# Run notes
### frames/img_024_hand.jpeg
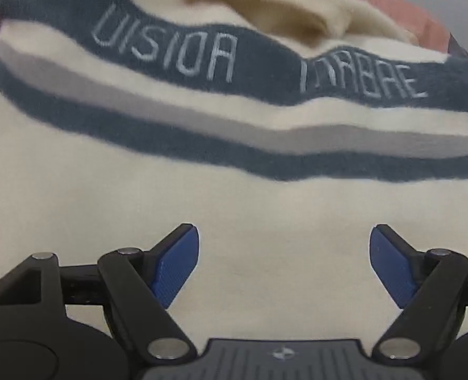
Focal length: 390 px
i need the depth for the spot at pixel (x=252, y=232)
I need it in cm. 23.5
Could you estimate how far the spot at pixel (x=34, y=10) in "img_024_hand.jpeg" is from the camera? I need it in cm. 27.3
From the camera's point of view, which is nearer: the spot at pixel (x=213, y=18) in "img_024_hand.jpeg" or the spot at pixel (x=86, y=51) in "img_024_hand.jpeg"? spot at pixel (x=86, y=51) in "img_024_hand.jpeg"
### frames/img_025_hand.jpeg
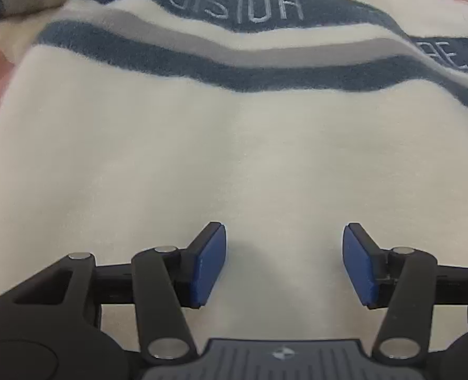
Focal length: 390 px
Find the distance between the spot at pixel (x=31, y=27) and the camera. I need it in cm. 27.2
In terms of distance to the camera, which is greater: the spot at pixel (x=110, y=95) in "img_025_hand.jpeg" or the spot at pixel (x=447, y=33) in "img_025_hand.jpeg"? spot at pixel (x=447, y=33) in "img_025_hand.jpeg"
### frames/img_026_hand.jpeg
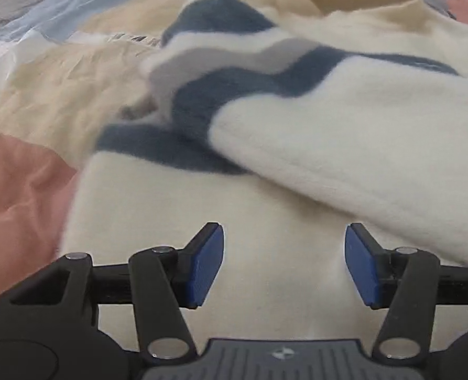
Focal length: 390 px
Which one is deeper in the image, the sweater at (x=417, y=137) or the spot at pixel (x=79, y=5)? spot at pixel (x=79, y=5)
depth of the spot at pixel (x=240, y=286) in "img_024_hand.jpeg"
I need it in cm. 20.9
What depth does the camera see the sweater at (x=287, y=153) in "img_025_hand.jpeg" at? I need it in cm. 20.6
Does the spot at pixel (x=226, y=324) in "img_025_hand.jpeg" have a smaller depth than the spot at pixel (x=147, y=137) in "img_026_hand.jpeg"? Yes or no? yes
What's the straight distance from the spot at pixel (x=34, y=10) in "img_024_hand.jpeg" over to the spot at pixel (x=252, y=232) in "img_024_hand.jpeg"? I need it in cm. 25.0
